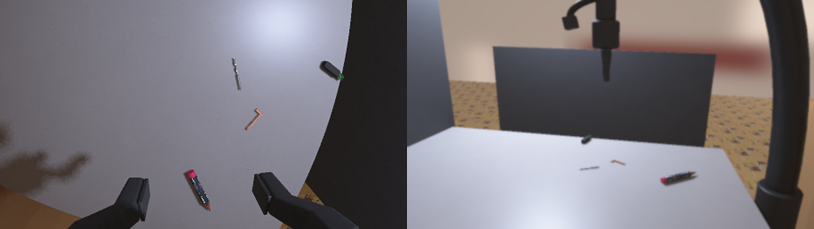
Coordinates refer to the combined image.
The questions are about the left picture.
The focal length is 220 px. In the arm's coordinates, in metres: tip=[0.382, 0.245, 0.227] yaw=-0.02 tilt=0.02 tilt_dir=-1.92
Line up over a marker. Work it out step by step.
Marker: at (198, 188)
Spot straight below the gripper: (188, 95)
Offset right in the image: about 0.016 m
Offset up in the image: about -0.175 m
Image right, in the arm's axes = (cos(yaw), sin(yaw)) = (cos(-0.02), sin(-0.02)) = (1.000, -0.020)
Image up, in the arm's axes = (-sin(yaw), cos(yaw)) = (0.020, 1.000)
Move = offset right * image right + offset up * image up = 0.016 * (1.000, -0.020) + (-0.175) * (0.020, 1.000) = (0.013, -0.175) m
Target = tip + move = (0.382, 0.245) + (0.013, -0.175) = (0.395, 0.070) m
Distance to move = sqrt(0.013^2 + (-0.175)^2) = 0.175 m
Lined up already (within 0.02 m)? 0.175 >= 0.02, so no
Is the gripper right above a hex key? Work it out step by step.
Hex key: at (258, 116)
Spot straight below the gripper: (188, 95)
Offset right in the image: about 0.121 m
Offset up in the image: about -0.040 m
Image right, in the arm's axes = (cos(yaw), sin(yaw)) = (cos(-0.02), sin(-0.02)) = (1.000, -0.020)
Image up, in the arm's axes = (-sin(yaw), cos(yaw)) = (0.020, 1.000)
Move = offset right * image right + offset up * image up = 0.121 * (1.000, -0.020) + (-0.040) * (0.020, 1.000) = (0.120, -0.042) m
Target = tip + move = (0.382, 0.245) + (0.120, -0.042) = (0.502, 0.203) m
Distance to move = sqrt(0.120^2 + (-0.042)^2) = 0.127 m
Lined up (within 0.02 m)? 0.127 >= 0.02, so no
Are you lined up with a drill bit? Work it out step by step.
Drill bit: at (237, 75)
Spot straight below the gripper: (188, 95)
Offset right in the image: about 0.081 m
Offset up in the image: about 0.031 m
Image right, in the arm's axes = (cos(yaw), sin(yaw)) = (cos(-0.02), sin(-0.02)) = (1.000, -0.020)
Image up, in the arm's axes = (-sin(yaw), cos(yaw)) = (0.020, 1.000)
Move = offset right * image right + offset up * image up = 0.081 * (1.000, -0.020) + 0.031 * (0.020, 1.000) = (0.082, 0.029) m
Target = tip + move = (0.382, 0.245) + (0.082, 0.029) = (0.464, 0.274) m
Distance to move = sqrt(0.082^2 + 0.029^2) = 0.087 m
Lined up (within 0.02 m)? 0.087 >= 0.02, so no
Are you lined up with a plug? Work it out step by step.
Plug: at (333, 70)
Spot straight below the gripper: (188, 95)
Offset right in the image: about 0.269 m
Offset up in the image: about 0.045 m
Image right, in the arm's axes = (cos(yaw), sin(yaw)) = (cos(-0.02), sin(-0.02)) = (1.000, -0.020)
Image up, in the arm's axes = (-sin(yaw), cos(yaw)) = (0.020, 1.000)
Move = offset right * image right + offset up * image up = 0.269 * (1.000, -0.020) + 0.045 * (0.020, 1.000) = (0.270, 0.040) m
Target = tip + move = (0.382, 0.245) + (0.270, 0.040) = (0.652, 0.285) m
Distance to move = sqrt(0.270^2 + 0.040^2) = 0.273 m
Lined up (within 0.02 m)? 0.273 >= 0.02, so no
